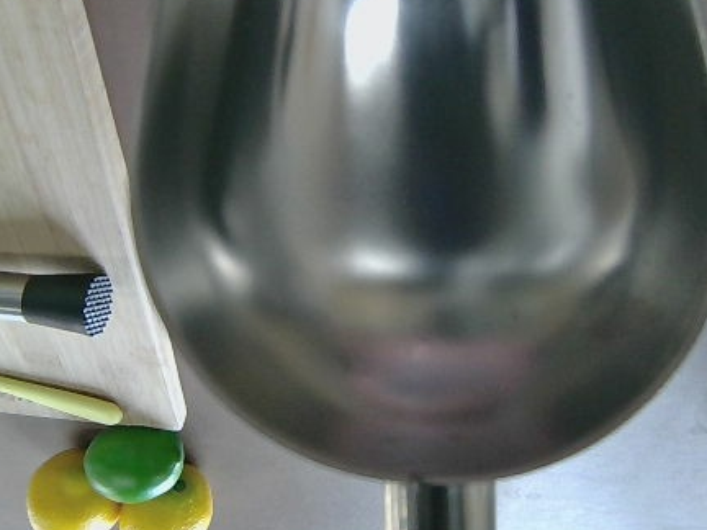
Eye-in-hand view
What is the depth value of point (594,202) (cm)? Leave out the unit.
11.8
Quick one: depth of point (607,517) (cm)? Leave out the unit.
56.2
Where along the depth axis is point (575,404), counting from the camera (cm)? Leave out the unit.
11.1
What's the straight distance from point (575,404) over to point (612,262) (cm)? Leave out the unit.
2.3
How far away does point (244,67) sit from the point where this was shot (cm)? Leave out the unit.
12.1
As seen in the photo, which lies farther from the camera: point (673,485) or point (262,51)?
point (673,485)
